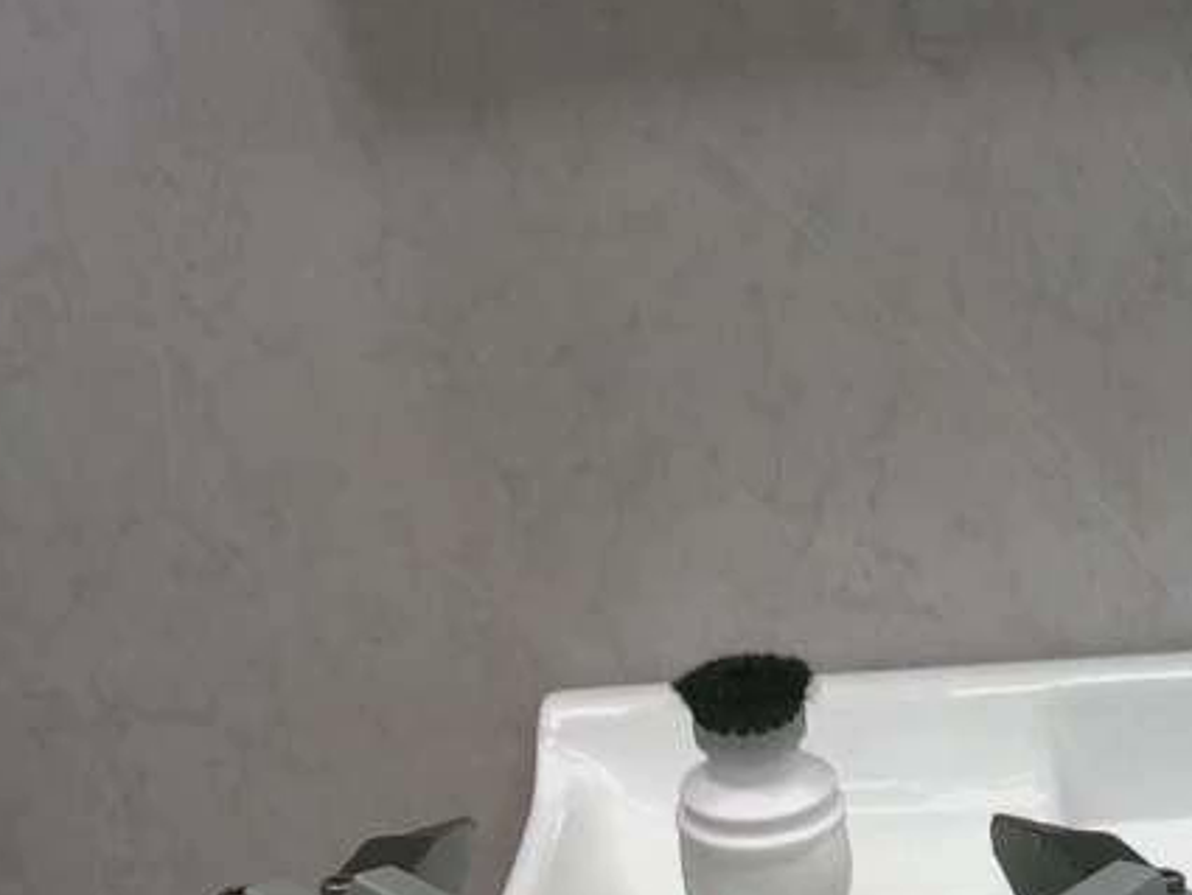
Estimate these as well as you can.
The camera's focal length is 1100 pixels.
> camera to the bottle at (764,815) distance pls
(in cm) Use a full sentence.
Measured from the camera, the bottle at (764,815) is 24.5 centimetres away.
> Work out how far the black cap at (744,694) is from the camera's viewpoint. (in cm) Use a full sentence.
The z-distance from the camera to the black cap at (744,694) is 24.9 centimetres.
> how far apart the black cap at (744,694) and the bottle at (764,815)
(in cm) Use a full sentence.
distance from the black cap at (744,694) to the bottle at (764,815) is roughly 2.7 centimetres
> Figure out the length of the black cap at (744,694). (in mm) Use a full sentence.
The object referred to as the black cap at (744,694) is roughly 29 millimetres long.
